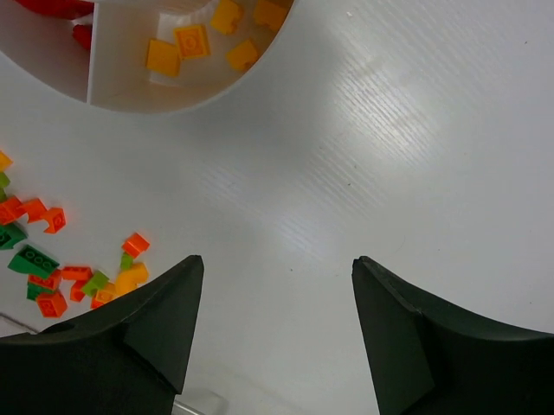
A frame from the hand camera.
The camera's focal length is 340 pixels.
the surface at [379, 257] rearward offset from the dish near [173, 98] - 123 mm.
the surface at [226, 261] rearward offset from the surface at [94, 22] - 170 mm.
the surface at [276, 102] rearward offset from the surface at [136, 304] - 147 mm.
